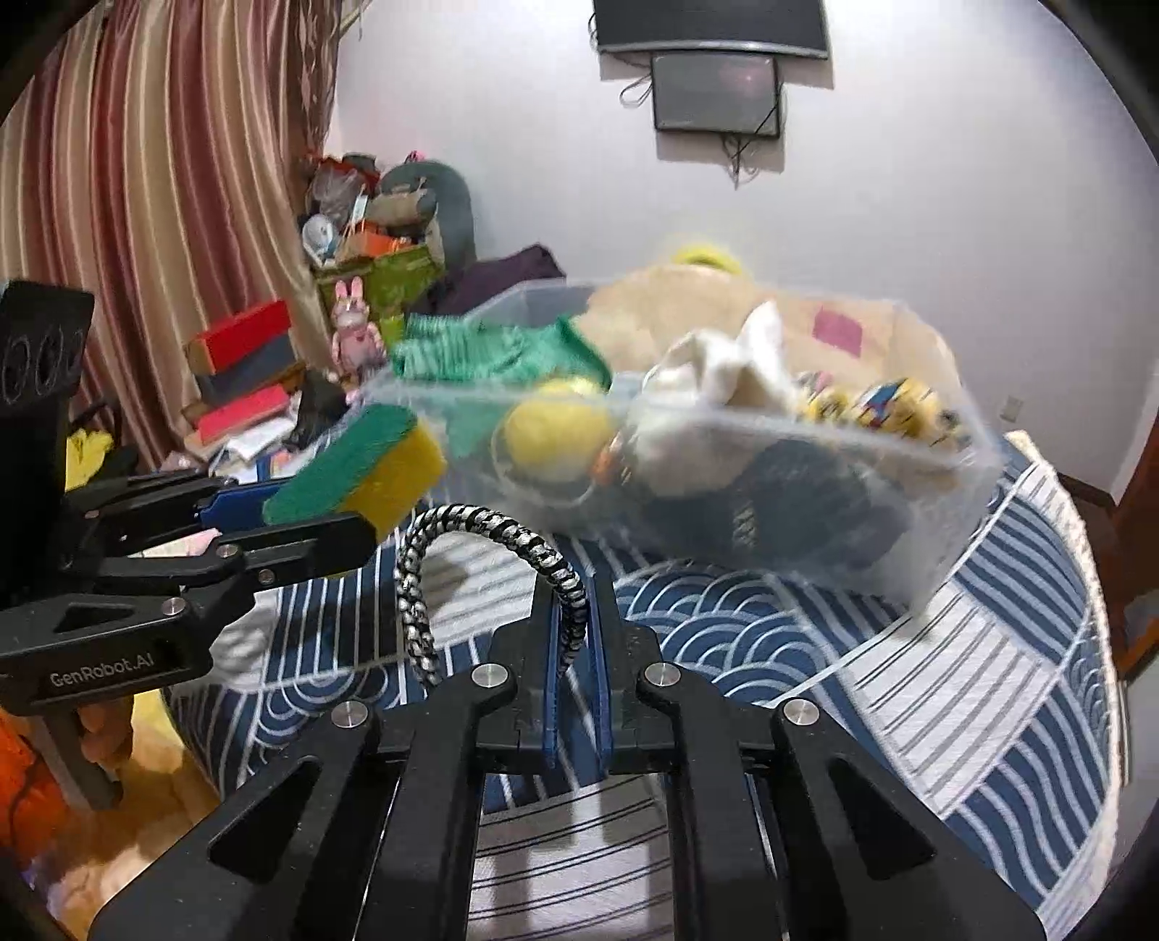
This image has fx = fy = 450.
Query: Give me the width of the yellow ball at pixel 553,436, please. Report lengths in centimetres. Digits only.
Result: 3.3
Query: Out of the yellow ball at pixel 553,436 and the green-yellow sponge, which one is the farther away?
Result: yellow ball
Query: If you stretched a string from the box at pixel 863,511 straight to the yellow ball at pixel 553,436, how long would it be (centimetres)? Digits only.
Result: 11.0
